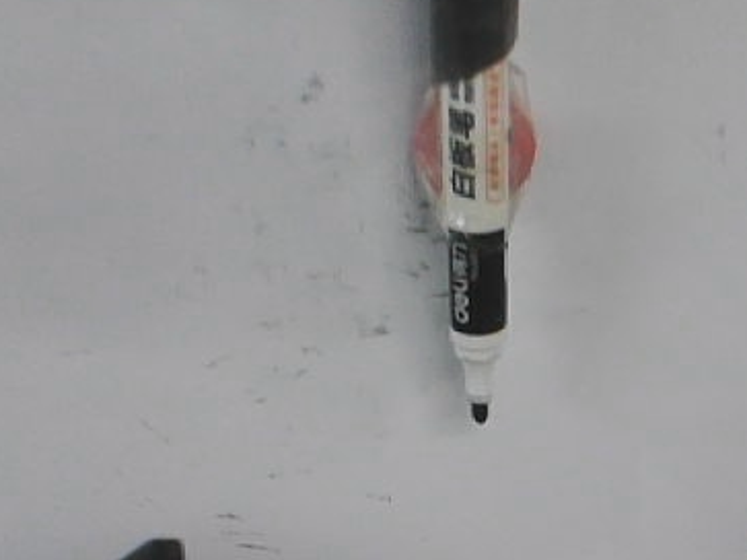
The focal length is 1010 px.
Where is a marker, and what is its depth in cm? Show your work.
Location: (474, 141)
Endpoints: (422, 180), (525, 180)
Size in the image = 525 - 422 = 103 px
True size ≈ 2.5 cm
Depth = focal length · true size / size in the image = 1010 · 2.5 / 103 = 24.5 cm
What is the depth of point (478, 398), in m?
0.267
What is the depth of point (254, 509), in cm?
30.9
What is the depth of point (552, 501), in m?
0.307
